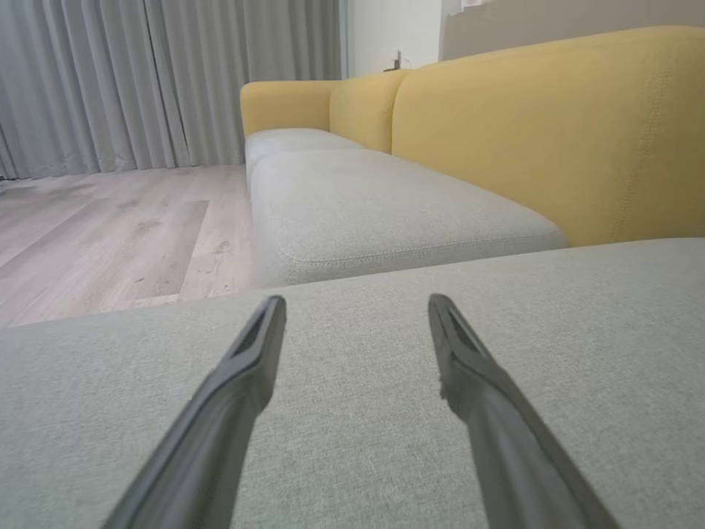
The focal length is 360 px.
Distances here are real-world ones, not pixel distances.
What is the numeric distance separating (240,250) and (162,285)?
345 mm

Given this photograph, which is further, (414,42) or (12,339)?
(414,42)

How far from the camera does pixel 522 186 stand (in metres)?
0.818

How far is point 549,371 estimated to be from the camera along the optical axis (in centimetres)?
23.3

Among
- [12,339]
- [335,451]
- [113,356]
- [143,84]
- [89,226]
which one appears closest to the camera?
[335,451]

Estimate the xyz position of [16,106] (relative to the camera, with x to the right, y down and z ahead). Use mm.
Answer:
(-2647, -1252, 2761)

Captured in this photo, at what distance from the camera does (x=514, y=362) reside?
0.794 ft

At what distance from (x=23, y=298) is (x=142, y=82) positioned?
253.1cm

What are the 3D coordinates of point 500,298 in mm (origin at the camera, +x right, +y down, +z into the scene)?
(136, 31, 326)

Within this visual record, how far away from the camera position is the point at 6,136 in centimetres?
280.1

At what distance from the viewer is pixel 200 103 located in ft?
10.294

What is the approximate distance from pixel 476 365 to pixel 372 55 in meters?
2.861

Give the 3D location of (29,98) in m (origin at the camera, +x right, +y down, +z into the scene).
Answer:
(-2.545, -1.313, 2.766)

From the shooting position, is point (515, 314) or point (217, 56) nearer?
point (515, 314)

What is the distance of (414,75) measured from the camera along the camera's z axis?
54.34 inches

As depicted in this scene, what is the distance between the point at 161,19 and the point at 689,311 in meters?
3.690

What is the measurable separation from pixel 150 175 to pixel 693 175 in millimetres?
3216

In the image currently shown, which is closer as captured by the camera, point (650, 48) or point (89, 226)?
point (650, 48)

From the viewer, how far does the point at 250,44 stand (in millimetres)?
3079

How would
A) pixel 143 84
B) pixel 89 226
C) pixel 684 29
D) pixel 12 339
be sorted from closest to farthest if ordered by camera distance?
pixel 12 339 → pixel 684 29 → pixel 89 226 → pixel 143 84

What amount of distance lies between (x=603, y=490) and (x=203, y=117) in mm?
3622

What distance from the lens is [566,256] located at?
0.443 m

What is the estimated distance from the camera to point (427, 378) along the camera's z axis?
23.2cm
